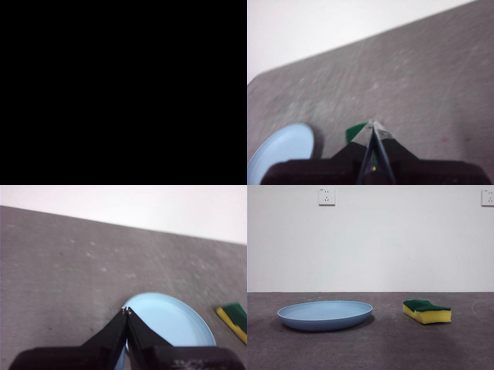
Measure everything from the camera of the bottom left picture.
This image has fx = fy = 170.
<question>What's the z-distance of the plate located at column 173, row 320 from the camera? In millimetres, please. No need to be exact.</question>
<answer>roughly 401 mm</answer>
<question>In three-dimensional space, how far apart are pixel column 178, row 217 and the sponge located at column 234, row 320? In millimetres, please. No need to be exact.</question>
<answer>roughly 536 mm</answer>
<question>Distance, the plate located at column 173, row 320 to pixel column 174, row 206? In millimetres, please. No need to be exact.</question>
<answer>roughly 559 mm</answer>
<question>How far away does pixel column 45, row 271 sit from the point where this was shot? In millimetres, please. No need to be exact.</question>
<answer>roughly 423 mm</answer>
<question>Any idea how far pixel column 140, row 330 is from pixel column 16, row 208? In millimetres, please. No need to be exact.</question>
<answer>roughly 732 mm</answer>
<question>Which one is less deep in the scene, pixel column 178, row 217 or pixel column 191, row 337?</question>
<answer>pixel column 191, row 337</answer>
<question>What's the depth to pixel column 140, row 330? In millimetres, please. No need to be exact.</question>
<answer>roughly 93 mm</answer>
